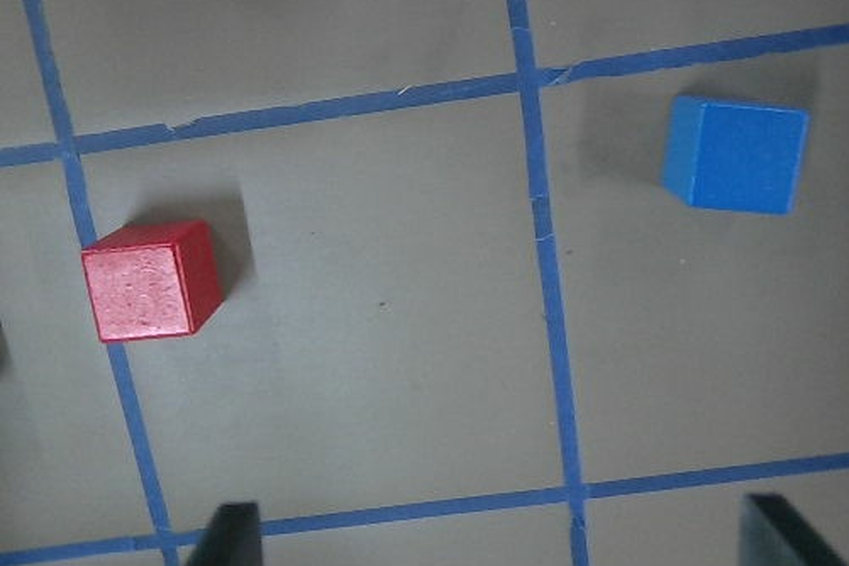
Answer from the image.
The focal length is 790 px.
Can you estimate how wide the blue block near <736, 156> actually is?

6.6 centimeters

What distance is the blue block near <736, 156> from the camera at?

36.4 centimeters

